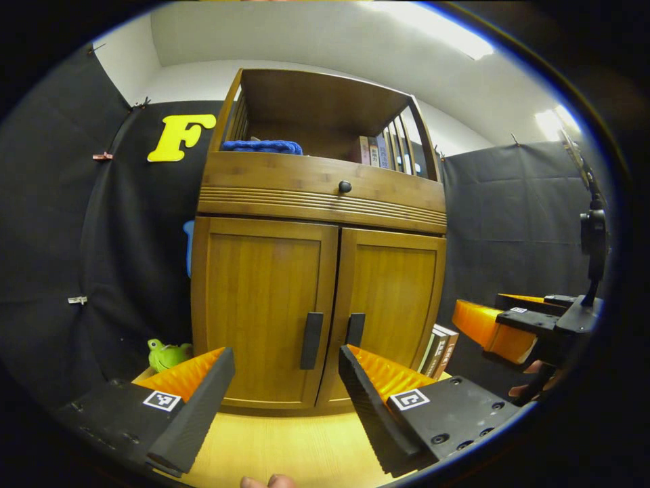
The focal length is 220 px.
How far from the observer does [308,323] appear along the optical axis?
14.89 inches

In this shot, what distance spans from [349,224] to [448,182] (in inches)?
45.41

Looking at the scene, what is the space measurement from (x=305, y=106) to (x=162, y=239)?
83.3 centimetres

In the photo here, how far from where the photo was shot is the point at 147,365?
0.625 metres

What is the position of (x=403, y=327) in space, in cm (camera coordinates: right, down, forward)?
(19.6, 22.2, 46.2)

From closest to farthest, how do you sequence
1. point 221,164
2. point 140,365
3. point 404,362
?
1. point 221,164
2. point 404,362
3. point 140,365

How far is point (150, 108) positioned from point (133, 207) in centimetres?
68.1

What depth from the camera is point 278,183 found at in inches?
16.01

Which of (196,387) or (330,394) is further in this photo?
(330,394)

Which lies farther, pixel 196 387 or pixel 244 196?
pixel 244 196

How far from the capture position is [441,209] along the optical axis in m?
0.480

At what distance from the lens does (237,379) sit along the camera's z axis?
0.374 metres

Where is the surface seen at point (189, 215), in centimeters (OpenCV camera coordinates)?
(-53.3, -13.6, 73.5)

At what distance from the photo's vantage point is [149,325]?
0.652 metres

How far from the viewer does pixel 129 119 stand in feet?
1.881

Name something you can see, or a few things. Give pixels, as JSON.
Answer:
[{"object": "wooden table", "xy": [286, 447]}]

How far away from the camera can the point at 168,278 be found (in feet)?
2.295

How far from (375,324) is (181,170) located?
0.951 metres
